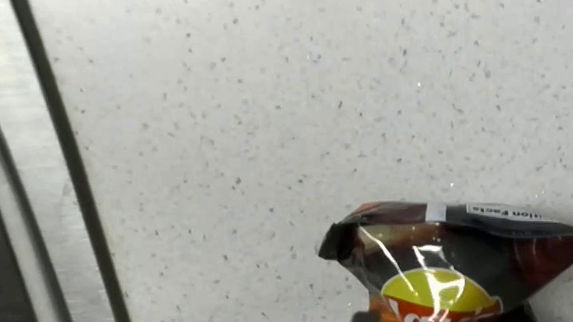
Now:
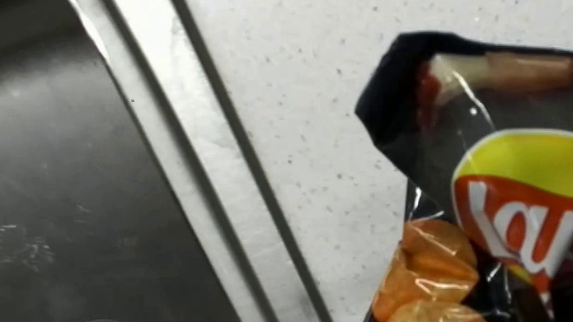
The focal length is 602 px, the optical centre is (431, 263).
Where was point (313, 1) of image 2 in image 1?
[210, 190]
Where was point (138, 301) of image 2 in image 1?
out of view
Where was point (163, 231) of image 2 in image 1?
hidden
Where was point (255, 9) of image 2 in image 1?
[151, 186]
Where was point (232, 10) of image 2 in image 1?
[128, 182]
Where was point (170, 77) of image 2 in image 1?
[53, 230]
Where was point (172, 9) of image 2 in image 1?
[67, 171]
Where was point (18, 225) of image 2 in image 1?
out of view
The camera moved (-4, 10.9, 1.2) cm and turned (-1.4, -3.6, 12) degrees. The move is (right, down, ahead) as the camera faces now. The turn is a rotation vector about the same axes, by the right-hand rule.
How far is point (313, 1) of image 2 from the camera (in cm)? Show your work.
In image 1: (210, 190)
Lens distortion: small
Corrected for the turn = (210, 190) rotated by (1.4, 3.6, -12) degrees = (240, 220)
Disparity in y = 220 − 1 = 219 px
Pixels from centre = 220 − 263 = -43 px
Depth = (focal length × move down − pixels from centre × move ahead) ÷ disparity = (602 × 10.9 − (-43) × 1.2) ÷ 219 = (6561.8 − (-51.6)) ÷ 219 = 6613.4 ÷ 219 = 30.2 cm
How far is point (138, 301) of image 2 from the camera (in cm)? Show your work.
In image 1: out of view, so can't triangulate
Depth ≈ 48.3 cm
